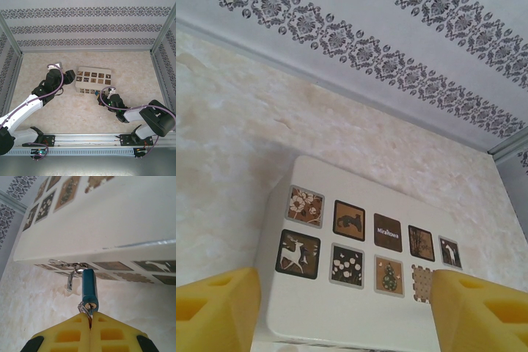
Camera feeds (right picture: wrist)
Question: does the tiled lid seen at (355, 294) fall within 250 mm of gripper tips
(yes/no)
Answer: yes

